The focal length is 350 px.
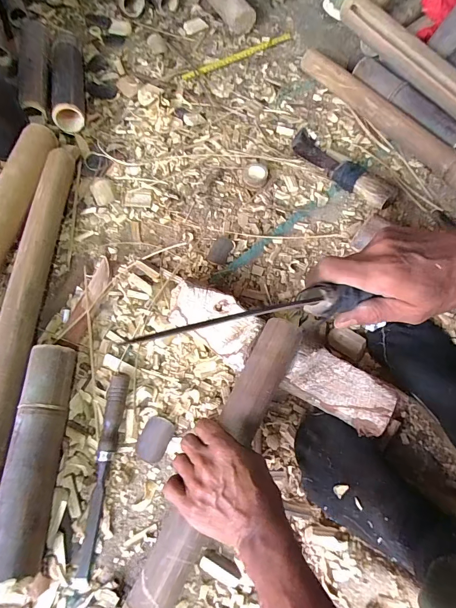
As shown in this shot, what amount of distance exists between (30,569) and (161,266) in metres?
0.415

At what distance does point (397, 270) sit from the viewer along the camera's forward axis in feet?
0.918

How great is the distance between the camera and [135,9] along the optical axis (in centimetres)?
80.5

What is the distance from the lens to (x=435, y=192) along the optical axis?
65.1 cm

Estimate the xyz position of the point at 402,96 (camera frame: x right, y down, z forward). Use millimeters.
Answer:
(339, -403, 672)

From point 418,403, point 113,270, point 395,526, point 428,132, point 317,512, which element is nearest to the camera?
point 395,526

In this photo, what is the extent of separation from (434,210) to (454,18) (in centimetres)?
36.1

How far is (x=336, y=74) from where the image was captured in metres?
0.699

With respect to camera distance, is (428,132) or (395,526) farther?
(428,132)

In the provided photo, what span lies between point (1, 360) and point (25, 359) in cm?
2.8

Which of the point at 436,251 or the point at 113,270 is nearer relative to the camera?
the point at 436,251

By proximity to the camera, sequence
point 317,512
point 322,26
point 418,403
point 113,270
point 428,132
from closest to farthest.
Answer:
1. point 317,512
2. point 418,403
3. point 113,270
4. point 428,132
5. point 322,26

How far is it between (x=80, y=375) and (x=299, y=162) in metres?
0.535

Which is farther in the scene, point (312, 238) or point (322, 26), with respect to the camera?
point (322, 26)

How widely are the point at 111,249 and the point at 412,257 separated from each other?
0.466 meters

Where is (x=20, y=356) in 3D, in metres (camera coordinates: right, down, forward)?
(-0.282, 0.071, 0.470)

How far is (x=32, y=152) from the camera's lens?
0.589 metres

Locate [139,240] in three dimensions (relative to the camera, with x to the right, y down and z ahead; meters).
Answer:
(-0.154, -0.110, 0.602)

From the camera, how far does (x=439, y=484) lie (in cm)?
45.0

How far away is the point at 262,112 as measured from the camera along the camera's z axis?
2.328 feet

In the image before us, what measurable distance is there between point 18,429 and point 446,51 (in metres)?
0.945

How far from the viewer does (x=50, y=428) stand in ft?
1.410

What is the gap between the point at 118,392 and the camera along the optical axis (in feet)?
1.541
